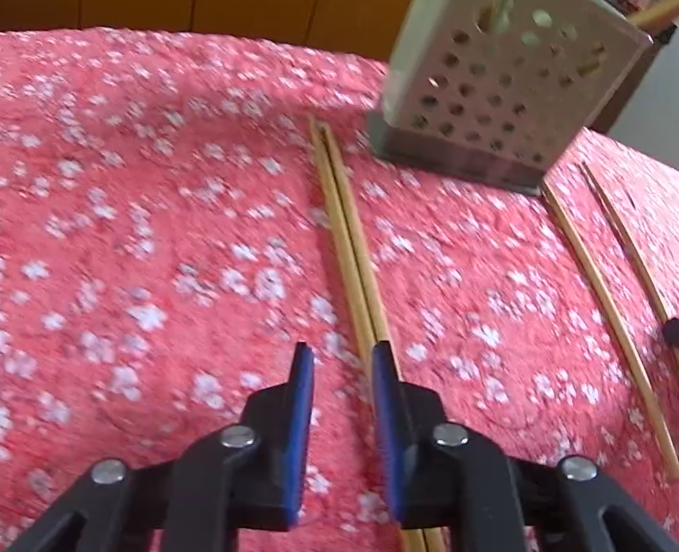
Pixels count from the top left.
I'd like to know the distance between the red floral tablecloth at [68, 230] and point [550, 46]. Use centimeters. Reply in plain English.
The distance separating the red floral tablecloth at [68, 230] and point [550, 46] is roughly 25.8 cm.
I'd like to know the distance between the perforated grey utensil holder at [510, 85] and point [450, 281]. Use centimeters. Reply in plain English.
The distance separating the perforated grey utensil holder at [510, 85] and point [450, 281] is roughly 11.7 cm.
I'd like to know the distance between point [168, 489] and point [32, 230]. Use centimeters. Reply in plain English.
The distance separating point [168, 489] and point [32, 230] is roughly 15.0 cm.
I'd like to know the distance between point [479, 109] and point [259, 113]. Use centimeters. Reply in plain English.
The distance separating point [479, 109] and point [259, 113] is roughly 13.4 cm.
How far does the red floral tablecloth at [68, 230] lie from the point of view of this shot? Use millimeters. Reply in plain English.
The red floral tablecloth at [68, 230] appears at a camera distance of 161 mm.
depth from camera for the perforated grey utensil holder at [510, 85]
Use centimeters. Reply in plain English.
From the lens, the perforated grey utensil holder at [510, 85] is about 20.8 cm away.
